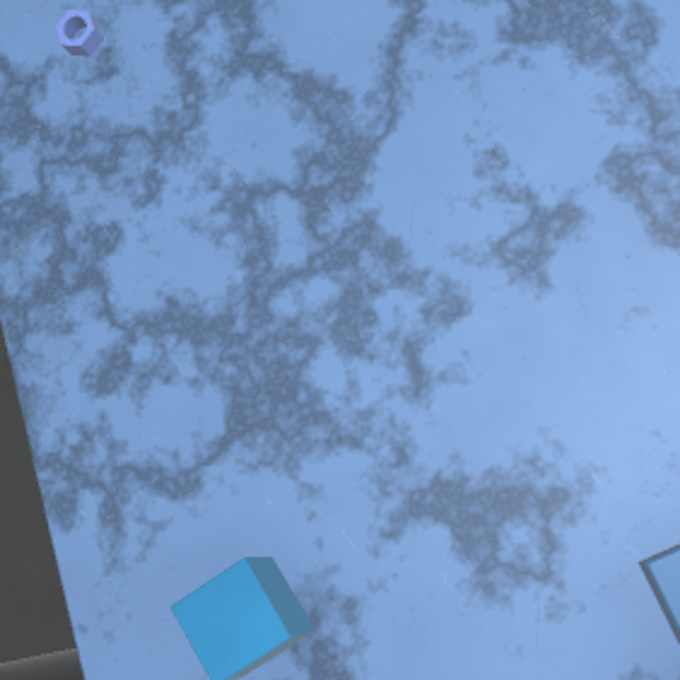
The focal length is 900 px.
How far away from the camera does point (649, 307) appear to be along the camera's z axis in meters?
0.395

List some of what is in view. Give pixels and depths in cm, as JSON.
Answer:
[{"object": "nut", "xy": [73, 25], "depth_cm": 49.4}]

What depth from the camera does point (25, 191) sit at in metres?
0.484

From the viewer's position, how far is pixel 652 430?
382 mm

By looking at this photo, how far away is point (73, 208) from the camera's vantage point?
475mm

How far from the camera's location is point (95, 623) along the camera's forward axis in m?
0.422

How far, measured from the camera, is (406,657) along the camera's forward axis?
1.261ft

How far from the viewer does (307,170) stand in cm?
44.9

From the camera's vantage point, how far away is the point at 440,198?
1.409 feet

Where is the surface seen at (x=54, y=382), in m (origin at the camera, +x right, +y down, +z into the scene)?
(-0.143, 0.022, 0.456)

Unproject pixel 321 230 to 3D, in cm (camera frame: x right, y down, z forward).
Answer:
(-0.8, -5.2, 44.0)
